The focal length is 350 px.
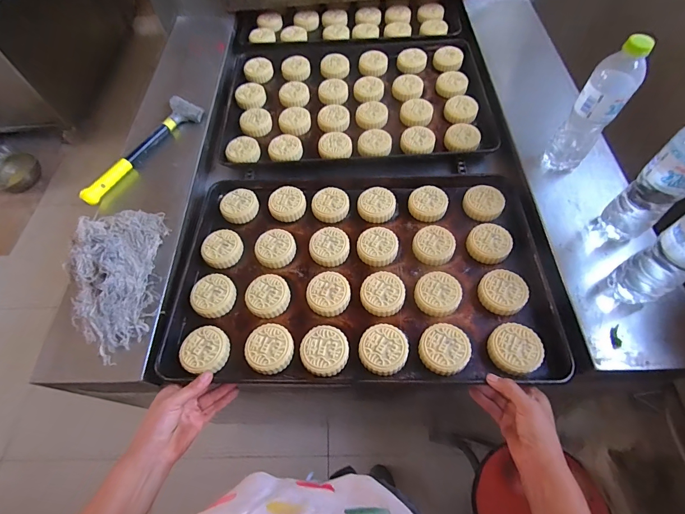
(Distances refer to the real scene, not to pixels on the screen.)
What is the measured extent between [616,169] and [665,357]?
34.3cm

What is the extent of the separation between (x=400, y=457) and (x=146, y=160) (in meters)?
1.225

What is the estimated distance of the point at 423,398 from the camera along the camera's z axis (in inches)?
50.83

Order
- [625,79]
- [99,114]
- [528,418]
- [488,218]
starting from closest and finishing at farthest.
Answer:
1. [528,418]
2. [625,79]
3. [488,218]
4. [99,114]

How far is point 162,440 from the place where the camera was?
438mm

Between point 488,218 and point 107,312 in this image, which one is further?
point 488,218

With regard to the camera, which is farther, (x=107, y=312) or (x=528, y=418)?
(x=107, y=312)

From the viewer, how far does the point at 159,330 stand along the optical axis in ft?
1.861

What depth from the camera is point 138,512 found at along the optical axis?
0.397 meters

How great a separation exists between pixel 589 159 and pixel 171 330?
2.618 ft

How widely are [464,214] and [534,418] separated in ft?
1.209

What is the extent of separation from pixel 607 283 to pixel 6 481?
2.009 m

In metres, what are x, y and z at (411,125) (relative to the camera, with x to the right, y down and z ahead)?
(0.152, -0.291, 0.775)

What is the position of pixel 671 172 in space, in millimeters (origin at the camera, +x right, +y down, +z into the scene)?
(426, -109, 455)

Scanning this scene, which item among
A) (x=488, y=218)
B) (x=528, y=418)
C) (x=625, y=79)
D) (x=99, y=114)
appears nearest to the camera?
(x=528, y=418)

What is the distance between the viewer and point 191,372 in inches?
20.34

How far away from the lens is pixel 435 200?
0.663 metres

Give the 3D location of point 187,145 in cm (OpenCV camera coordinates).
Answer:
(-34.1, -24.5, 77.0)

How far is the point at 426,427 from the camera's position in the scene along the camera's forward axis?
127.4 centimetres

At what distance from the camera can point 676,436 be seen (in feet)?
2.113

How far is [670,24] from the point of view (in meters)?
1.087

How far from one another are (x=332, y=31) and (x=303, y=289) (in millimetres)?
762

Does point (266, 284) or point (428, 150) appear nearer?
point (266, 284)
